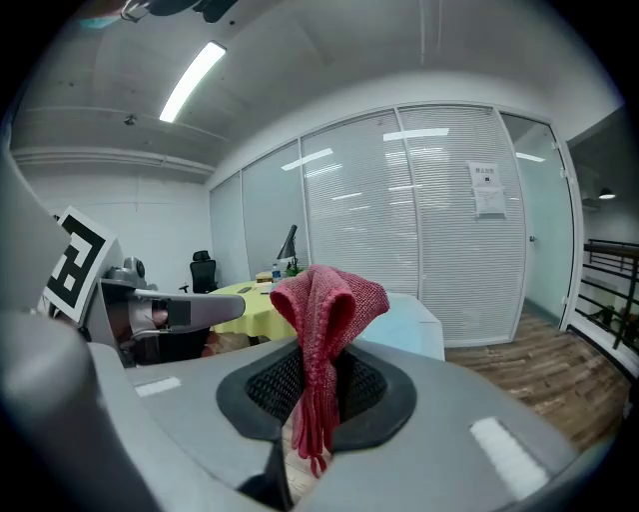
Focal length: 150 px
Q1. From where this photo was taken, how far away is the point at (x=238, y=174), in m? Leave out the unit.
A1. 2.245

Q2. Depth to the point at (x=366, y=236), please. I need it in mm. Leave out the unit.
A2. 1498

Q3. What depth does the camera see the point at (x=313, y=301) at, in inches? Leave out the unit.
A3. 3.7

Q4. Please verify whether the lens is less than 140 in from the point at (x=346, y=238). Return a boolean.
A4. true

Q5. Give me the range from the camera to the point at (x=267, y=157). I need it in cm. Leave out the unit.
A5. 192.5

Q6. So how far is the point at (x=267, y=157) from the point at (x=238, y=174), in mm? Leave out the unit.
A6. 719

